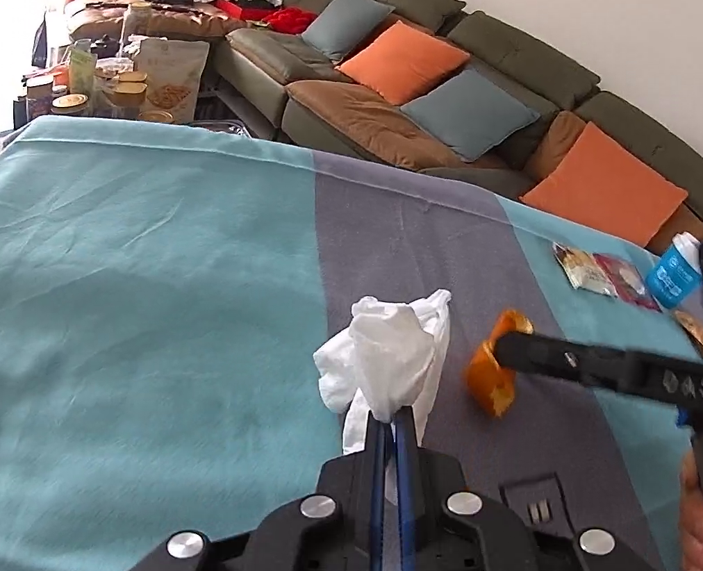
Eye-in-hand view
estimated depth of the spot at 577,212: 46.2 inches.
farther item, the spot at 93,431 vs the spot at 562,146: The spot at 562,146.
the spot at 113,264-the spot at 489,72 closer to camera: The spot at 113,264.
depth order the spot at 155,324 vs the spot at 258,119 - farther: The spot at 258,119.
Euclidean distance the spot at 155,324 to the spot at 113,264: 1.5 inches.
